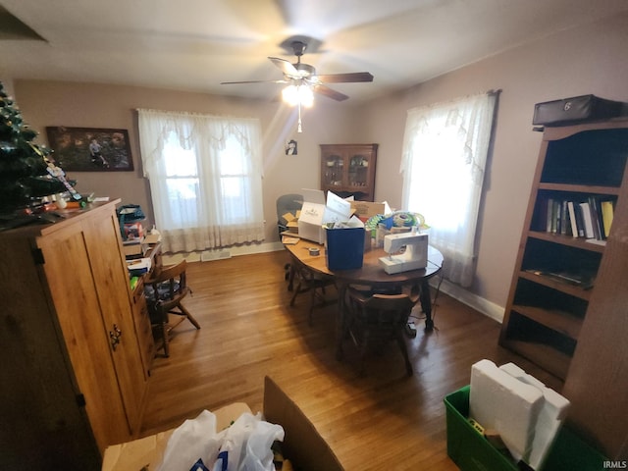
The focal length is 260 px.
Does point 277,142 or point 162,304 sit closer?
point 162,304

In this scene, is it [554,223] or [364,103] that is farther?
[364,103]

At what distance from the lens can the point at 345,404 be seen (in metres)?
1.66

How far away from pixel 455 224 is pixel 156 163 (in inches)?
151

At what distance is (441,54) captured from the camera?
2344 millimetres

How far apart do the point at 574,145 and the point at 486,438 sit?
2009mm

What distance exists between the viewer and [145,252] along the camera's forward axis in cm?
214

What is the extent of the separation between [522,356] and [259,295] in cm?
250

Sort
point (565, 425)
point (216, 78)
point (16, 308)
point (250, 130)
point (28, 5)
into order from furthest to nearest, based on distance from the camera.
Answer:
point (250, 130), point (216, 78), point (28, 5), point (565, 425), point (16, 308)

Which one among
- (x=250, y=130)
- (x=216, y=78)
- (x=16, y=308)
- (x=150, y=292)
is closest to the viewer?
(x=16, y=308)

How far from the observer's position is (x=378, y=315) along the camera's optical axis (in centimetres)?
183

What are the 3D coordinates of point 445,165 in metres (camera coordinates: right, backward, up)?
(1.45, -2.85, 0.77)

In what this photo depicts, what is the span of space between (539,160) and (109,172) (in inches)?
179

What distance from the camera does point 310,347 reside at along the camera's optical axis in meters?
2.17

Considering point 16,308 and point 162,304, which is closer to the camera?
point 16,308

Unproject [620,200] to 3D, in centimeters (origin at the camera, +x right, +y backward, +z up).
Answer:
(121, -103, 14)

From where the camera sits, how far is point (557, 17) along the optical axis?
174cm

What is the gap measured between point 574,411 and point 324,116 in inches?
170

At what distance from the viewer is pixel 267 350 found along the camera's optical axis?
2145 millimetres

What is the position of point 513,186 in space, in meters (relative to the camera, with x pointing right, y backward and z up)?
(1.80, -2.34, 0.44)

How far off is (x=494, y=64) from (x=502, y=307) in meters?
2.27

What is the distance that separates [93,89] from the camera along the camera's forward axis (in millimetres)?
3145

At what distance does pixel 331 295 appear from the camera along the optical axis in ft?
9.98
